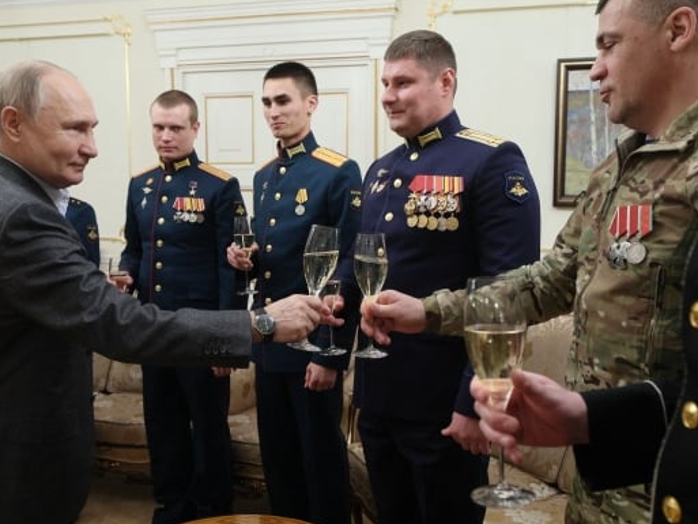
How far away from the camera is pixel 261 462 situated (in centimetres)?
307

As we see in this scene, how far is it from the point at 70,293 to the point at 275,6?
3.67 meters

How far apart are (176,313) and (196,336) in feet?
0.30

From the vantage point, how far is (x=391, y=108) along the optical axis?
2233 millimetres

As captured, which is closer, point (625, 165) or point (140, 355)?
point (625, 165)

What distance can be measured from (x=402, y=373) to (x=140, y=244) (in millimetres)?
1806

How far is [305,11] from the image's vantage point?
15.1 feet

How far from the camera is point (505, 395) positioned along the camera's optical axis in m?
1.01

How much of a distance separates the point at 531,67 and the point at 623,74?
10.3ft

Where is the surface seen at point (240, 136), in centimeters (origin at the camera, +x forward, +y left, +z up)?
(490, 79, 91)

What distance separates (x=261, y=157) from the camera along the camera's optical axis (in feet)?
16.0

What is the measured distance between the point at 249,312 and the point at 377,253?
36cm

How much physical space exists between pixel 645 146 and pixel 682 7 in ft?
0.87

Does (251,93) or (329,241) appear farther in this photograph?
(251,93)

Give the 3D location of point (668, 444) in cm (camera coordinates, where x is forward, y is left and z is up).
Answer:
(74, -35, -20)

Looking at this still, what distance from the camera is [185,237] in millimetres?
3139

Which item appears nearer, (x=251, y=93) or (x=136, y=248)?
(x=136, y=248)

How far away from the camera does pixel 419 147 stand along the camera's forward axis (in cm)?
225

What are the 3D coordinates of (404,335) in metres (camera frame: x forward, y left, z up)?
(2.12, -0.18, -0.23)

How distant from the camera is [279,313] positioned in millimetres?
1735

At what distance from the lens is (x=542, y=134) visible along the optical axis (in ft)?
14.2

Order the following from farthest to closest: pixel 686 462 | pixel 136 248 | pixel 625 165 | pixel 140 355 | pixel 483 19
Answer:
pixel 483 19 → pixel 136 248 → pixel 140 355 → pixel 625 165 → pixel 686 462

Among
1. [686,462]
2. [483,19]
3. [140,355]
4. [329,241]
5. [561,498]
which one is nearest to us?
[686,462]
